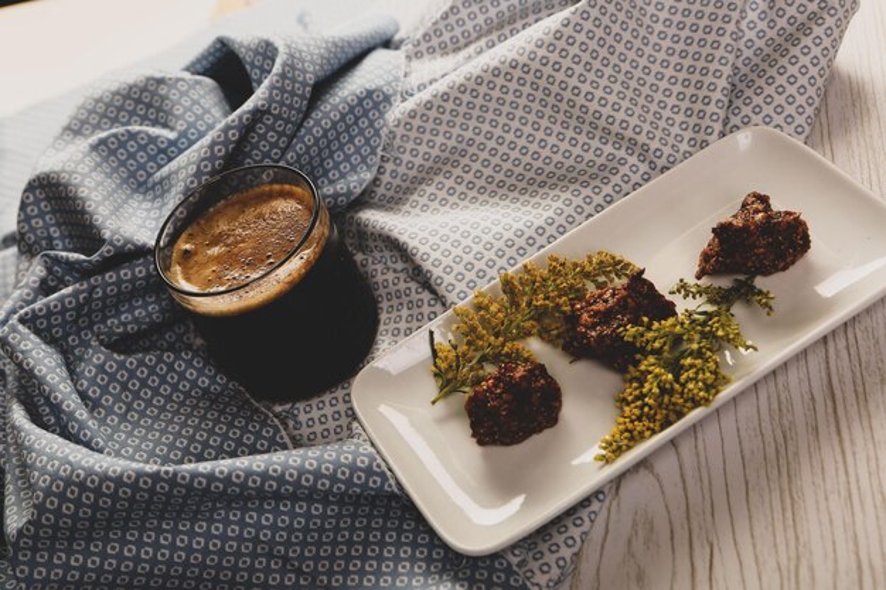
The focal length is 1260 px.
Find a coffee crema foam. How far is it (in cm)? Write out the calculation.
Pixel: (248, 249)
Edge pixels: (174, 295), (321, 205)
Size in pixels = sqrt((321 - 174)**2 + (295 - 205)**2) = 172 px
Physical size ~ 7.2 cm
Depth = focal length * physical size / size in pixels = 1260 * 7.2 / 172 = 52.7 cm
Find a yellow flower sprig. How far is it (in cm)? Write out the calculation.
Pixel: (517, 317)
Edge pixels: (433, 374), (613, 253)
Size in pixels = sqrt((613 - 433)**2 + (374 - 253)**2) = 217 px
Physical size ~ 9.1 cm
Depth = focal length * physical size / size in pixels = 1260 * 9.1 / 217 = 52.8 cm
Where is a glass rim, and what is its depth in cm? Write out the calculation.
Pixel: (205, 187)
Edge pixels: (157, 270), (314, 186)
Size in pixels = sqrt((314 - 157)**2 + (270 - 186)**2) = 178 px
Physical size ~ 7.5 cm
Depth = focal length * physical size / size in pixels = 1260 * 7.5 / 178 = 53.1 cm
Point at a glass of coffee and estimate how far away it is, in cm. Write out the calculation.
Pixel: (268, 283)
Edge pixels: (205, 184), (333, 382)
Size in pixels = sqrt((333 - 205)**2 + (382 - 184)**2) = 236 px
Physical size ~ 9.8 cm
Depth = focal length * physical size / size in pixels = 1260 * 9.8 / 236 = 52.3 cm
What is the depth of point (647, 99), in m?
0.587
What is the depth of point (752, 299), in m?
0.513
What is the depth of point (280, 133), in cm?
60.5
